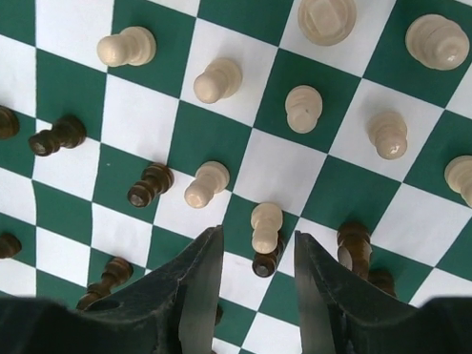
From the end effector fingertips to the cream pawn at <264, 226> it is 3cm.
